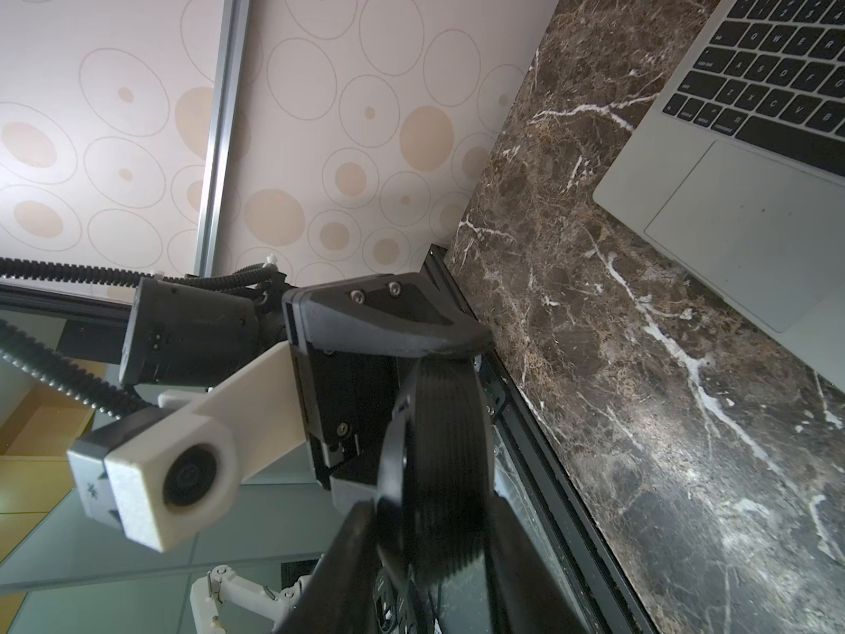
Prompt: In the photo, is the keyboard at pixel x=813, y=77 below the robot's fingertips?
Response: No.

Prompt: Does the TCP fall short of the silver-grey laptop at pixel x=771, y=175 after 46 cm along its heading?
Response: No.

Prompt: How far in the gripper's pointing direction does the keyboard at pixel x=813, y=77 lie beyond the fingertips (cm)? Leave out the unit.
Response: 22.8

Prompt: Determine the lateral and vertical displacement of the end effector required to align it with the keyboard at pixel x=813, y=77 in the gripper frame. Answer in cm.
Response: 26.4 right; 11.6 up

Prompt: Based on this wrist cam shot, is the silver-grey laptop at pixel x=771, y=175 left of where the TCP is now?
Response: No.

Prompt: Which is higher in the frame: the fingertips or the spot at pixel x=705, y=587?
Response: The fingertips.

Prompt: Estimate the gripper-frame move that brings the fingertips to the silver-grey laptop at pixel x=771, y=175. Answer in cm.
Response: 24.6 right; 5.8 up; 21.2 forward

